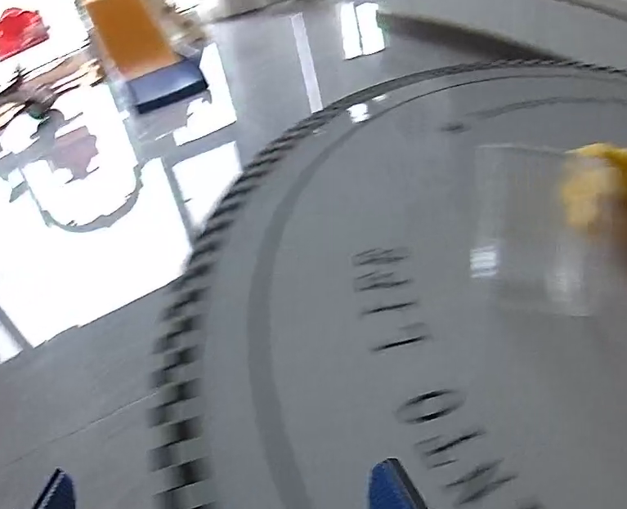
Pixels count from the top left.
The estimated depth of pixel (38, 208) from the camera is 55.4 in.
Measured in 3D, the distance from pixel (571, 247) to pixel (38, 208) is 59.9 in.
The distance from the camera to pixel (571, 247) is 11.2 in.
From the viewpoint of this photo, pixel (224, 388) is 9.2 in away.
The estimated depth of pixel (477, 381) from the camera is 8.7 in.
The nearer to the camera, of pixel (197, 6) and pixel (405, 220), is pixel (405, 220).
